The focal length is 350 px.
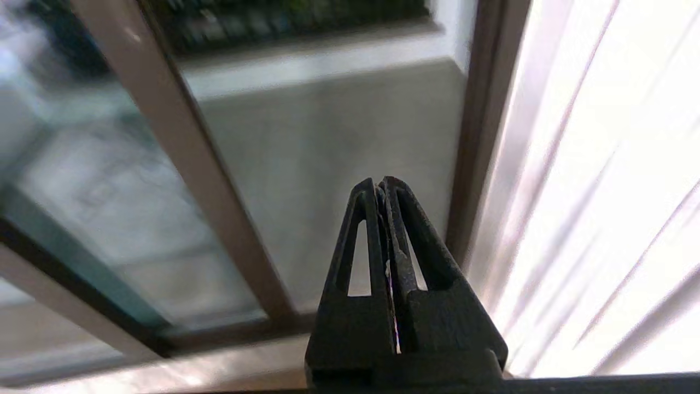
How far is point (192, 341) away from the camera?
119.8 cm

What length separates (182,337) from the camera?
3.886 ft

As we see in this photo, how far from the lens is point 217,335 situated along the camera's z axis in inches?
46.80

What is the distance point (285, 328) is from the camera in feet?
3.833

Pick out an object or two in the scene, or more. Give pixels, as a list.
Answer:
- pale curtain (601, 192)

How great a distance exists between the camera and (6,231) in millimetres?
663
